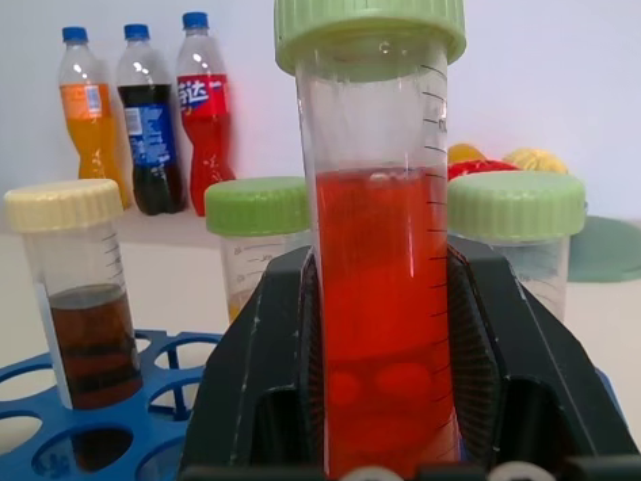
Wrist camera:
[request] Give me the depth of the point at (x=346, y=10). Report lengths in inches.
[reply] I'd estimate 3.1 inches.
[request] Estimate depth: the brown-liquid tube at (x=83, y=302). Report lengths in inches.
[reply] It's roughly 6.9 inches from the lens.
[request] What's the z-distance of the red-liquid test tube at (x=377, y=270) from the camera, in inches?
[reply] Somewhere near 3.5 inches.
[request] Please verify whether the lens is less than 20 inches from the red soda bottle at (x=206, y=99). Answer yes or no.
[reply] No.
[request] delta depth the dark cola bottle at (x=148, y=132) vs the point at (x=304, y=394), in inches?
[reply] Roughly 24.9 inches farther from the camera.
